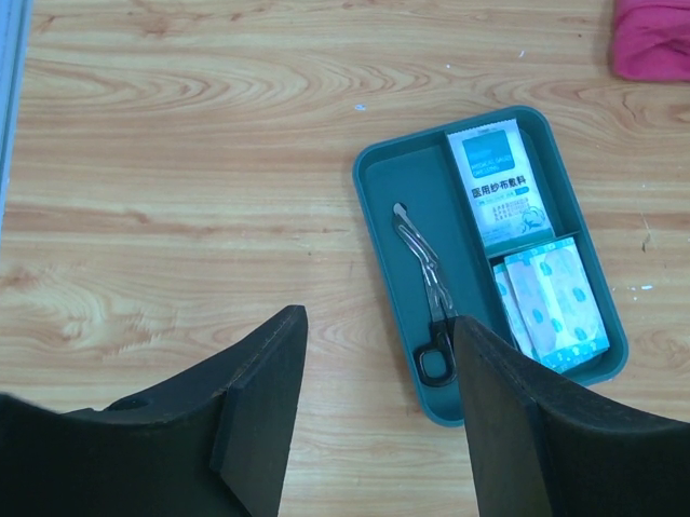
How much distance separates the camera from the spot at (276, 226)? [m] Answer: It's roughly 0.378 m from the lens.
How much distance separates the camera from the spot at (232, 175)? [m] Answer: It's roughly 0.387 m from the lens.
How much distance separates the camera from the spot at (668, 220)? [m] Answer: It's roughly 0.356 m from the lens.
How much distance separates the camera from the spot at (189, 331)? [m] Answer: It's roughly 0.371 m from the lens.
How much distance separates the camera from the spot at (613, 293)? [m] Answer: It's roughly 0.351 m from the lens.
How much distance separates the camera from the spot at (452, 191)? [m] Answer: It's roughly 0.371 m from the lens.
